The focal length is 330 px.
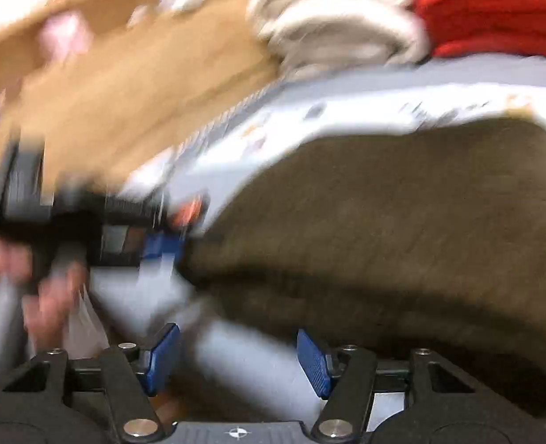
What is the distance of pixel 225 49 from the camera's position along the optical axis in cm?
102.3

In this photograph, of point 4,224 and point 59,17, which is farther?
point 59,17

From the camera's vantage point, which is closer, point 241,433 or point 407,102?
point 241,433

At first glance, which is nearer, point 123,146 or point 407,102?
point 407,102

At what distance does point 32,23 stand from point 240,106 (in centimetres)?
74.3

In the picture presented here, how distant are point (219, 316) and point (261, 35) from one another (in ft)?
3.66

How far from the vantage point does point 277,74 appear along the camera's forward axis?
3.949ft

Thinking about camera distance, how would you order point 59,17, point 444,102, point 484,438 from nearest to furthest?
1. point 484,438
2. point 444,102
3. point 59,17

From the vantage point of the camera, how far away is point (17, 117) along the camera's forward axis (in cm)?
60.8

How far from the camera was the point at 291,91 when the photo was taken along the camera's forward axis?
101.5cm

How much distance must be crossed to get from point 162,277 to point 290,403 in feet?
0.90

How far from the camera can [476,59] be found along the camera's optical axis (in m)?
0.69

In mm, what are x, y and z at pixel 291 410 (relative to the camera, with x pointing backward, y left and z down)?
(-208, -16, 132)

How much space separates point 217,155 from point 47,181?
16.96 inches

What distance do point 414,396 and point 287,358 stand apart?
0.632 ft

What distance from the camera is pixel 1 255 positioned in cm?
18.5

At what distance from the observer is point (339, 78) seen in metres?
0.94

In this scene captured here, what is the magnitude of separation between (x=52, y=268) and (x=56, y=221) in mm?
39

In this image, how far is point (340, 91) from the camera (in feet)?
2.67

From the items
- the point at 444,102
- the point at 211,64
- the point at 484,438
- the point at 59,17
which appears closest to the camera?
the point at 484,438

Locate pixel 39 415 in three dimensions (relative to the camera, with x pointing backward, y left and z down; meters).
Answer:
(-0.046, 0.046, 0.038)

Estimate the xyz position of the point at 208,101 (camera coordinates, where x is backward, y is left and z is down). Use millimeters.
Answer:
(-1000, 198, -387)

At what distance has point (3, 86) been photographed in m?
0.62
